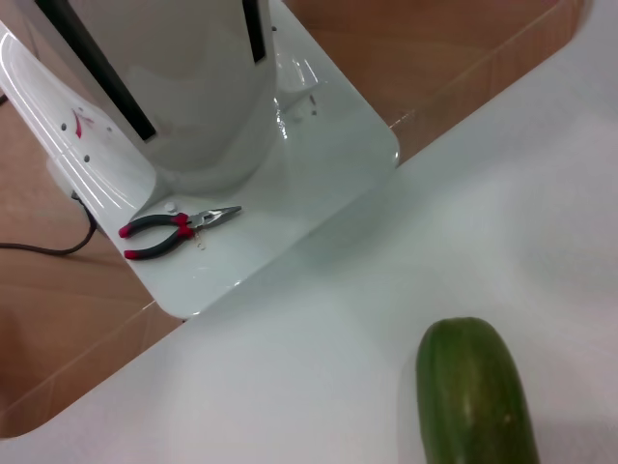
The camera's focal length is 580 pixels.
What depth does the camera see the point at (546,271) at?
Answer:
Approximately 0.275 m.
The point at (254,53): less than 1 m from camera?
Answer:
Yes.
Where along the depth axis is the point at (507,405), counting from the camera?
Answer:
Approximately 0.216 m.
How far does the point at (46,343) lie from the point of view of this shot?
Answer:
Approximately 0.960 m.
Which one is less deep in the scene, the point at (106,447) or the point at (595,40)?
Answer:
The point at (106,447).
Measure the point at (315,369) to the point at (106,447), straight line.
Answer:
Approximately 0.096 m.
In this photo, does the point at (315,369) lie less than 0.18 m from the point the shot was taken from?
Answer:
No.
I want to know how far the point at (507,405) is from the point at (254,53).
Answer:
Approximately 0.511 m.
